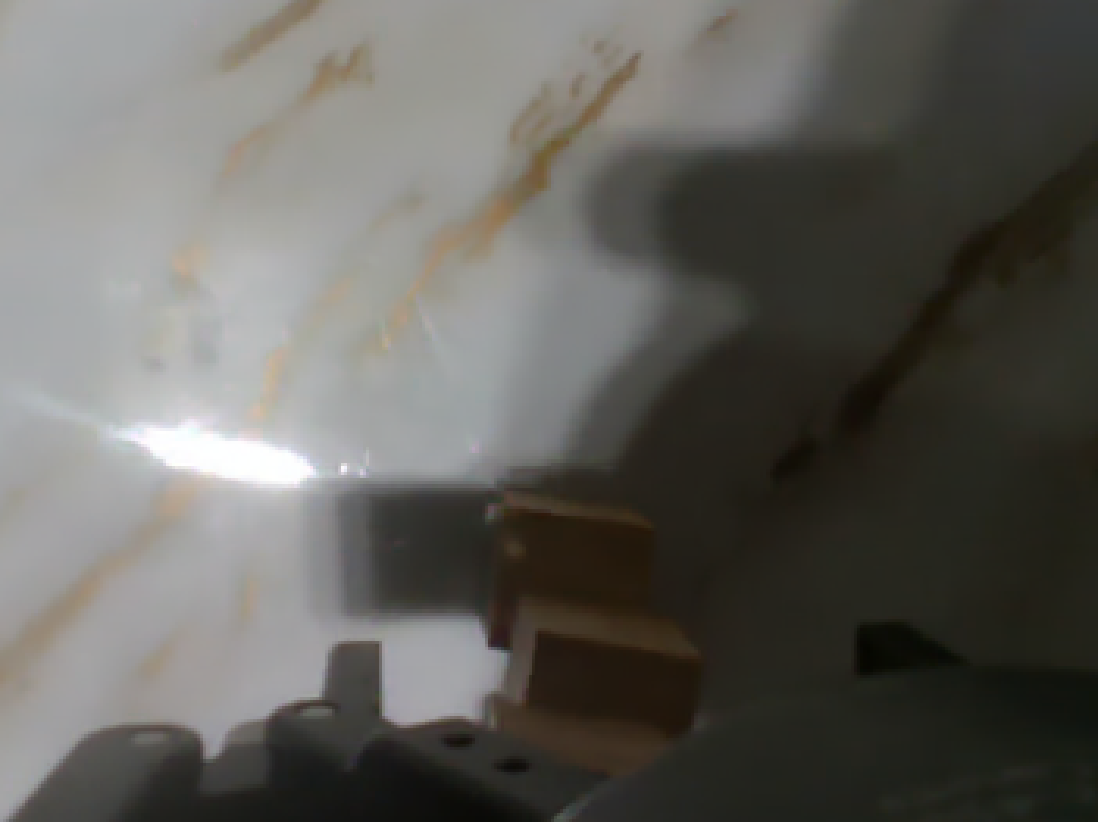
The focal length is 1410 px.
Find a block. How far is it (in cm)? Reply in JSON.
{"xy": [577, 548], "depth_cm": 28.2}
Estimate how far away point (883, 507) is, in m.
0.31
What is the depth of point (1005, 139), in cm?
31.0
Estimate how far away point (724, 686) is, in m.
0.31
